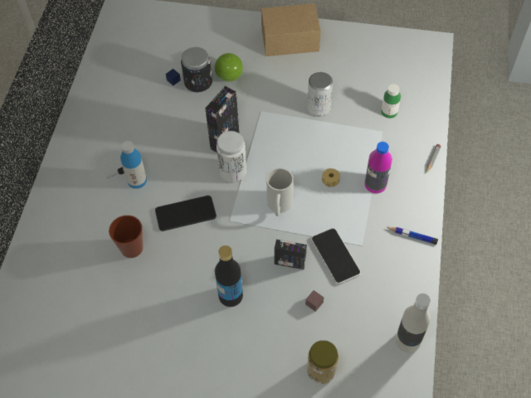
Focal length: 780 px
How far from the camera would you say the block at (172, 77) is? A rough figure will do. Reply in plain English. Around 225 centimeters.
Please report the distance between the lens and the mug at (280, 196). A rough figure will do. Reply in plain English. 195 centimeters or so.
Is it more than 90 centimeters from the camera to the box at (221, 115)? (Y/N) Y
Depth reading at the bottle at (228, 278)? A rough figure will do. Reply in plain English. 177 centimeters, roughly.
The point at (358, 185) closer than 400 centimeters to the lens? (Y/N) Y
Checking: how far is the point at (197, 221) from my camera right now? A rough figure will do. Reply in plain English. Around 202 centimeters.
